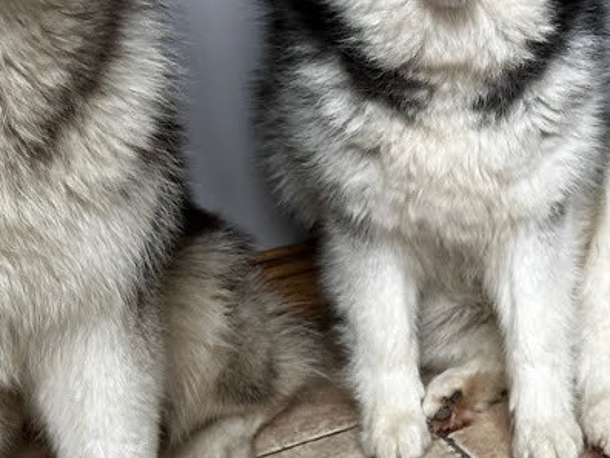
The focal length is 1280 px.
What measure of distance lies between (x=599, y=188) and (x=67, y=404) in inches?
40.5

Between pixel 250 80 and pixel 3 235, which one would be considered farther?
pixel 250 80

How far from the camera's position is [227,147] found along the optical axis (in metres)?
2.86

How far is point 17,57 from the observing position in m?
1.83

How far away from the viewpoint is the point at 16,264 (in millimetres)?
1897

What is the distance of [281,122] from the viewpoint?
7.95 ft

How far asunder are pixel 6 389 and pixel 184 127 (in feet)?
2.27

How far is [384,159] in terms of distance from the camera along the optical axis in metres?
2.20

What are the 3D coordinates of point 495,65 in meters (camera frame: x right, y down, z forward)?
(0.32, -0.27, 2.12)

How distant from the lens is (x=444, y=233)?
7.43ft

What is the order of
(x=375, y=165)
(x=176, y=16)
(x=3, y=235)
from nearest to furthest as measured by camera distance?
1. (x=3, y=235)
2. (x=375, y=165)
3. (x=176, y=16)

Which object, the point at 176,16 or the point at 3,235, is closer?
the point at 3,235

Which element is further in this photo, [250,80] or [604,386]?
[250,80]

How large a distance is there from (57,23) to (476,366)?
3.67ft

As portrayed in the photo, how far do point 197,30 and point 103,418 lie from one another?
40.0 inches

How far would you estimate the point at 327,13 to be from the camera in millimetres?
2178

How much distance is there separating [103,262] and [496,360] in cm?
93

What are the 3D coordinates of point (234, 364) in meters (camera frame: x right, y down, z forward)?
(-0.12, 0.24, 2.43)

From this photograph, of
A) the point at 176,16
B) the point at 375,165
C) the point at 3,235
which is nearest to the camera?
the point at 3,235

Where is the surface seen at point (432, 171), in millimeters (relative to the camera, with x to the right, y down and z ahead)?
(215, -96, 2173)

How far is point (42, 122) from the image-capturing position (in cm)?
187

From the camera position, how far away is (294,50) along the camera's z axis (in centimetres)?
228

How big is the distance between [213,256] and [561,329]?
64 centimetres
